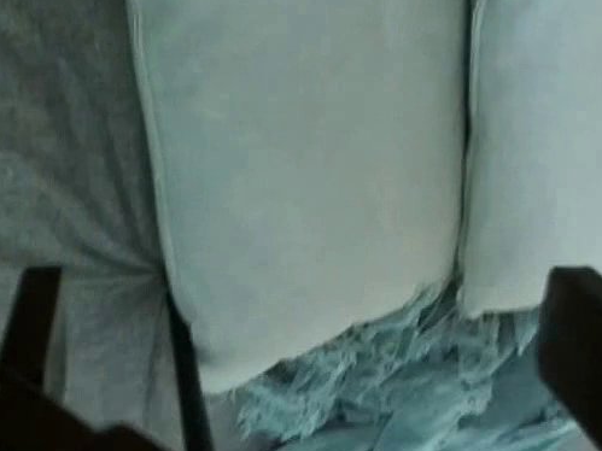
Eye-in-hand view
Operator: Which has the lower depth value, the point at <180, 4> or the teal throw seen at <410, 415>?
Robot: the point at <180, 4>
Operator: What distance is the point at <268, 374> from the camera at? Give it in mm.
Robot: 1086 millimeters
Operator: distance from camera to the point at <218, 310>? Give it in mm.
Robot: 882 millimeters
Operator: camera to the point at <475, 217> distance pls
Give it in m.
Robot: 0.97 meters
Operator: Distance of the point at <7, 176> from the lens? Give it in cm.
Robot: 88 centimeters
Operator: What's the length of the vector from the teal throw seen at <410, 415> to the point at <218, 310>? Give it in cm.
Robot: 42 centimeters
